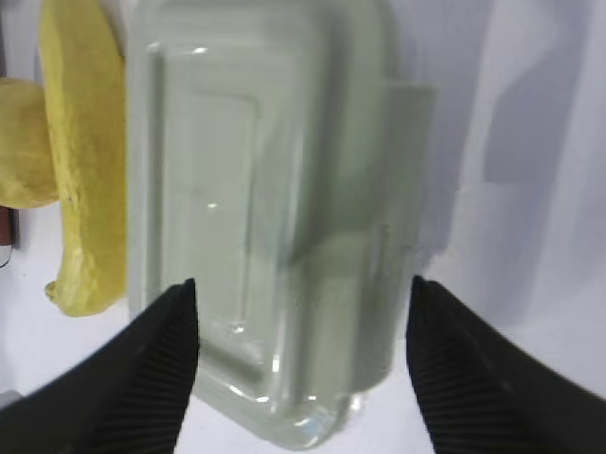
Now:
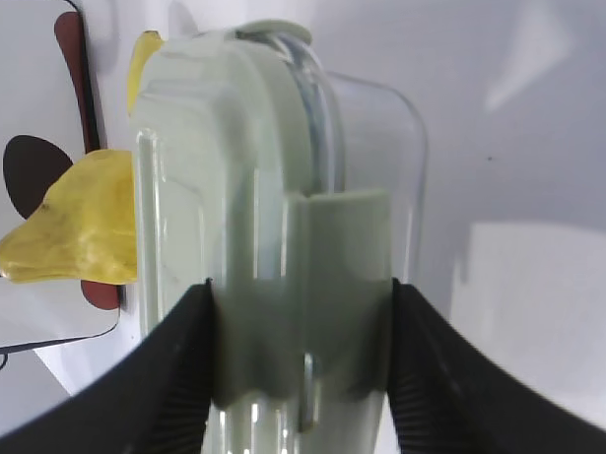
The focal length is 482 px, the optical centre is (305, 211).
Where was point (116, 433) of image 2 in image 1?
on the gripper
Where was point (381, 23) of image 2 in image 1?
out of view
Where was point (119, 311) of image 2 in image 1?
[11, 248]
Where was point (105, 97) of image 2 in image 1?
[8, 32]
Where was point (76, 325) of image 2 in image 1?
out of view
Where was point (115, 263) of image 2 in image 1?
[16, 184]
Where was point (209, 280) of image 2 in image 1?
moved
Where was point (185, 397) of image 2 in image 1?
on the gripper
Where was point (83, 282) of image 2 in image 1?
out of view
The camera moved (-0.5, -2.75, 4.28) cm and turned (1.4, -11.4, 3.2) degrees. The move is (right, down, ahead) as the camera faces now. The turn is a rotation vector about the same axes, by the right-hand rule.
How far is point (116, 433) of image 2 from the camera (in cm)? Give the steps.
Same point in image 1: it moves with the camera, so can't triangulate
Depth ≈ 6.2 cm
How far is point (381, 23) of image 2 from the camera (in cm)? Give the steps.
Same point in image 1: out of view, so can't triangulate
Depth ≈ 15.6 cm
